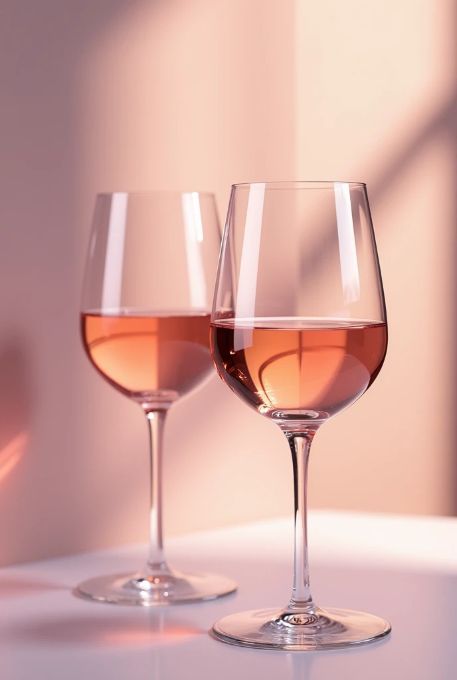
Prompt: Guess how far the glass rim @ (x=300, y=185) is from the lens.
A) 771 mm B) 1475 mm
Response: A)

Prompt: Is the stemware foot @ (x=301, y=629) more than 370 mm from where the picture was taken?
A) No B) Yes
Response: B)

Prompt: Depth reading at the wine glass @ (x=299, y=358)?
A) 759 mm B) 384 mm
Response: A)

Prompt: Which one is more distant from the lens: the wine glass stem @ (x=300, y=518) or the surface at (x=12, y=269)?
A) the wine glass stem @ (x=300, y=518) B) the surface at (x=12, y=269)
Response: B)

